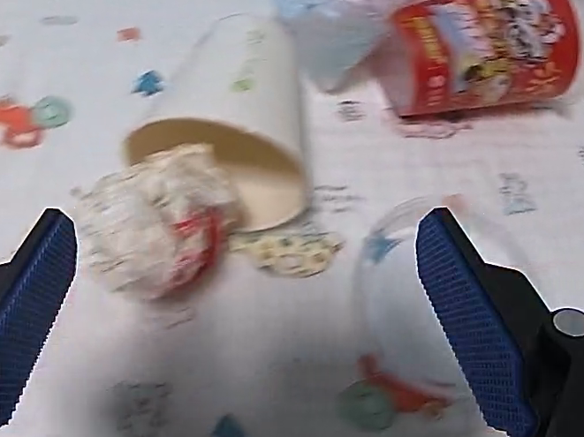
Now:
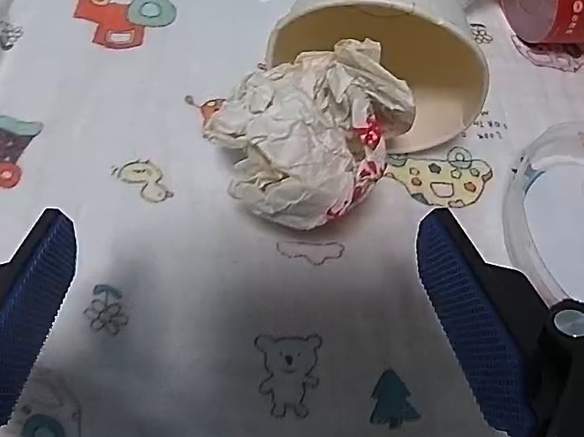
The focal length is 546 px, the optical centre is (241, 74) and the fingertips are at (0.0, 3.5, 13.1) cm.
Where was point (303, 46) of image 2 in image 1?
[155, 147]
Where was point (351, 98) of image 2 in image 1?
[173, 198]
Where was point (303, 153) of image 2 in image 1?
[133, 243]
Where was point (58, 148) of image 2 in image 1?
out of view
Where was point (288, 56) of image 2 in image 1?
[141, 156]
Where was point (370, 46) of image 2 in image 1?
[203, 149]
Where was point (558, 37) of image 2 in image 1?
[425, 109]
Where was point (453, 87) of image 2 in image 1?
[292, 175]
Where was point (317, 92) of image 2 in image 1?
[154, 191]
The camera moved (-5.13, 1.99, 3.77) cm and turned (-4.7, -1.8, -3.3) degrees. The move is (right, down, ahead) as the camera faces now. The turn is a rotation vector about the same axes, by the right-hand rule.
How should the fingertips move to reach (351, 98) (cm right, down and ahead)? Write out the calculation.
In image 1: (173, 198)
Lens distortion: small
Without the rotation = (173, 198) rotated by (4.7, 1.8, 3.3) degrees = (186, 148)
Shift in x = 186 - 351 = -165 px
Pixels from centre = 186 - 241 = -55 px
Depth = (focal length * move right - pixels from centre * move ahead) / shift = (546 * (-5.13) - (-55) * 3.77) / (-165) = (-2800.98 - (-207.35)) / (-165) = -2593.63 / (-165) = 15.7 cm
Right of the camera = (x - centre x) * depth / focal length = (351 - 241) * 15.7 / 546 = 3.2 cm
Down from the camera = (y - centre y) * depth / focal length = (98 - 74) * 15.7 / 546 = 0.7 cm
From the fingertips = (right, down, depth) - fingertips = (3.2, 0.7, 15.7) - (0.0, 3.5, 13.1) = (3.2, -2.8, 2.6) cm
Between the fingers? no
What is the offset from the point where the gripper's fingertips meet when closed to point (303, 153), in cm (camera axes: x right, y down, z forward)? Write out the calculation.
In image 1: (133, 243)
Lens distortion: small
Without the rotation = (133, 243) rotated by (4.7, 1.8, 3.3) degrees = (145, 188)
Shift in x = 145 - 303 = -158 px
Pixels from centre = 145 - 241 = -96 px
Depth = (focal length * move right - pixels from centre * move ahead) / shift = (546 * (-5.13) - (-96) * 3.77) / (-158) = (-2800.98 - (-361.92)) / (-158) = -2439.06 / (-158) = 15.4 cm
Right of the camera = (x - centre x) * depth / focal length = (303 - 241) * 15.4 / 546 = 1.7 cm
Down from the camera = (y - centre y) * depth / focal length = (153 - 74) * 15.4 / 546 = 2.2 cm
From the fingertips = (right, down, depth) - fingertips = (1.7, 2.2, 15.4) - (0.0, 3.5, 13.1) = (1.7, -1.3, 2.3) cm
Between the fingers? no
